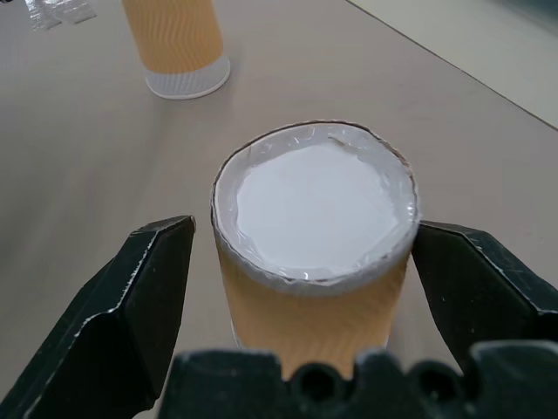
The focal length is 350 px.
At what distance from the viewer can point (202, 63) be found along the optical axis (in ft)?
0.824

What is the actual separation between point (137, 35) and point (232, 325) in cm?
21.0

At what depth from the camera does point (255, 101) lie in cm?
24.9

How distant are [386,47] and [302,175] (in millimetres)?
238

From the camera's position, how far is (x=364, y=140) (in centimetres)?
10.6

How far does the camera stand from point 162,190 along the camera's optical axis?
201 mm

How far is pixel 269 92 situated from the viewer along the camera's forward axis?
255 mm

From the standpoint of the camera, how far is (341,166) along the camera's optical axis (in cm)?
10.2

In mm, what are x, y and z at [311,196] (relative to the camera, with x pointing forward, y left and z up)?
(94, -10, 3)

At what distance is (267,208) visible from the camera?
9.2 cm

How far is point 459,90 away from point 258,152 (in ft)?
0.664

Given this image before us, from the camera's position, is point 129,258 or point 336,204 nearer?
point 129,258

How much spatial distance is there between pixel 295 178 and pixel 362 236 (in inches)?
1.02

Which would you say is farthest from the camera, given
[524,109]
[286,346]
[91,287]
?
[524,109]

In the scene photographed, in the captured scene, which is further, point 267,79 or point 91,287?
point 267,79

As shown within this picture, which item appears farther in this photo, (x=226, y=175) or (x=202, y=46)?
(x=202, y=46)

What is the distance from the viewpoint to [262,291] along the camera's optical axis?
82 mm

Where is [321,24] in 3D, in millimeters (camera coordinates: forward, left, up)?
(317, -43, 171)

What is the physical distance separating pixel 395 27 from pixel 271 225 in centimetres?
29.1

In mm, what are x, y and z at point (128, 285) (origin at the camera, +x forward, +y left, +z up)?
(61, 26, -14)

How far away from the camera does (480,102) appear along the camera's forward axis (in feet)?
0.751

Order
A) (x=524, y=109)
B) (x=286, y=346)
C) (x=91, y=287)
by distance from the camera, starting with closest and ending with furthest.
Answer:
(x=91, y=287) < (x=286, y=346) < (x=524, y=109)

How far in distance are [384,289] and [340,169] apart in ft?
0.118
